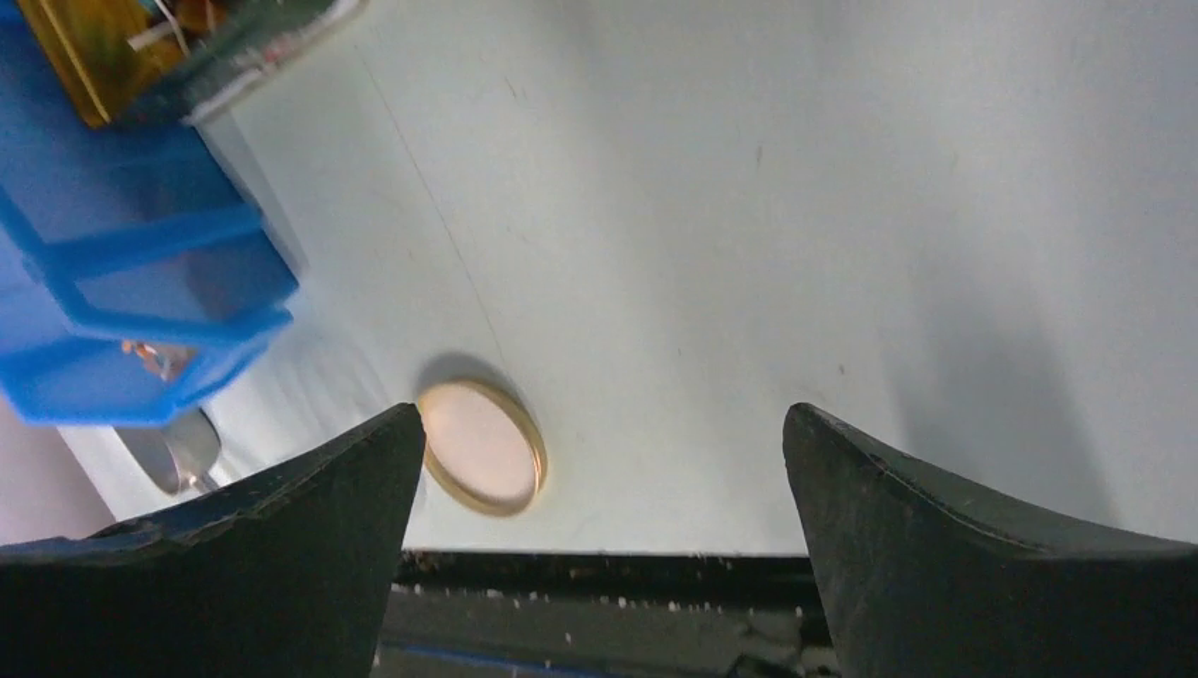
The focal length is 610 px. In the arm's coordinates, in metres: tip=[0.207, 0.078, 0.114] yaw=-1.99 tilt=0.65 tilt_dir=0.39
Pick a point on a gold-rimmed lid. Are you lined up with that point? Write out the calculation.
Gold-rimmed lid: pixel (485, 448)
Spot straight below the gripper: (738, 277)
Gap right in the image ≈ -0.131 m
Gap up in the image ≈ -0.119 m
Image right, in the arm's axes = (cos(yaw), sin(yaw)) = (cos(-1.99), sin(-1.99)) = (-0.407, -0.913)
Image up, in the arm's axes = (-sin(yaw), cos(yaw)) = (0.913, -0.407)
Move = gap right * image right + gap up * image up = -0.131 * (-0.407, -0.913) + (-0.119) * (0.913, -0.407) = (-0.055, 0.168) m
New position = tip + move = (0.207, 0.078) + (-0.055, 0.168) = (0.152, 0.246) m
Length of the move = sqrt((-0.055)^2 + 0.168^2) = 0.177 m
Lined up (within 0.02 m)? 0.177 >= 0.02, so no
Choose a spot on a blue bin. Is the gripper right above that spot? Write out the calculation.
Blue bin: pixel (139, 257)
Spot straight below the gripper: (738, 277)
Gap right in the image ≈ -0.277 m
Gap up in the image ≈ -0.010 m (measured in the arm's xy plane; from this camera angle, the point appears above the landing spot)
Image right, in the arm's axes = (cos(yaw), sin(yaw)) = (cos(-1.99), sin(-1.99)) = (-0.407, -0.913)
Image up, in the arm's axes = (-sin(yaw), cos(yaw)) = (0.913, -0.407)
Move = gap right * image right + gap up * image up = -0.277 * (-0.407, -0.913) + (-0.010) * (0.913, -0.407) = (0.104, 0.257) m
New position = tip + move = (0.207, 0.078) + (0.104, 0.257) = (0.311, 0.335) m
Length of the move = sqrt(0.104^2 + 0.257^2) = 0.277 m
Lined up (within 0.02 m)? 0.277 >= 0.02, so no
